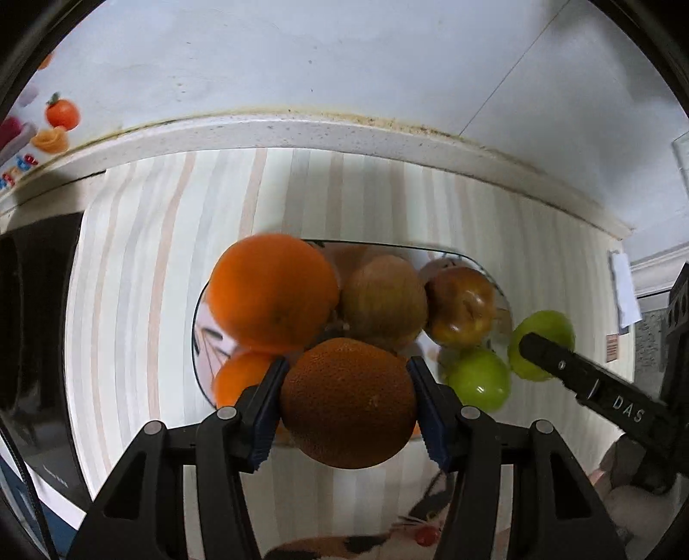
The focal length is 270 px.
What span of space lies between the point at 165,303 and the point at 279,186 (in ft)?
0.50

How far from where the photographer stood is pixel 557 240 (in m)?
0.29

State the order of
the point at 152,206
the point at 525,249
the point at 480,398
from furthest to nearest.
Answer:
the point at 525,249, the point at 152,206, the point at 480,398

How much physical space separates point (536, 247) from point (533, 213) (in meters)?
0.05

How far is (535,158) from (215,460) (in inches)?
14.81

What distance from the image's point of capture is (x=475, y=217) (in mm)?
261

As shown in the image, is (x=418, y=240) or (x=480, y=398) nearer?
(x=480, y=398)

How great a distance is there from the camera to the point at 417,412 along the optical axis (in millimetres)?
87

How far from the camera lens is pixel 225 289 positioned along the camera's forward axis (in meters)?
0.14

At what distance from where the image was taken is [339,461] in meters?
0.08

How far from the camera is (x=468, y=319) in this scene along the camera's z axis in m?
0.17

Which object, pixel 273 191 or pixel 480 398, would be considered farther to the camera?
pixel 273 191

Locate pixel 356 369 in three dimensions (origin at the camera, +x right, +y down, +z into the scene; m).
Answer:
(0.003, 0.025, 0.084)

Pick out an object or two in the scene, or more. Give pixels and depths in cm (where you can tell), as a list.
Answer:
- pale striped tablecloth (142, 267): 19.5 cm
- bright orange (271, 293): 13.4 cm
- white wall (345, 56)
- green apple (478, 379): 16.9 cm

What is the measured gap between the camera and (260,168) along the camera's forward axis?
23.0 centimetres

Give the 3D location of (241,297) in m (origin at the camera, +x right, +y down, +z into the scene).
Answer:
(-0.056, 0.002, 0.133)

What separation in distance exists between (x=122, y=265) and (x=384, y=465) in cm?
31.6

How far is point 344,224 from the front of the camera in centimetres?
23.3
